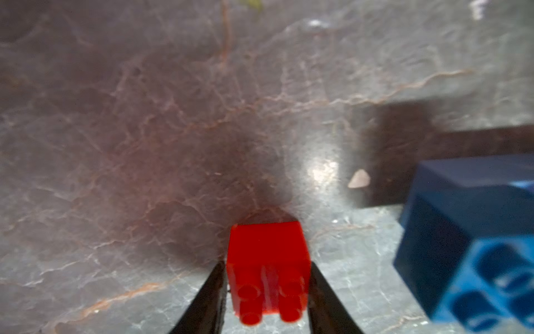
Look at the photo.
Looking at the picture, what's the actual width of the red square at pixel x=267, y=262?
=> That'd be about 0.032 m.
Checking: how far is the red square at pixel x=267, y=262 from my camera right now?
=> About 0.071 m.
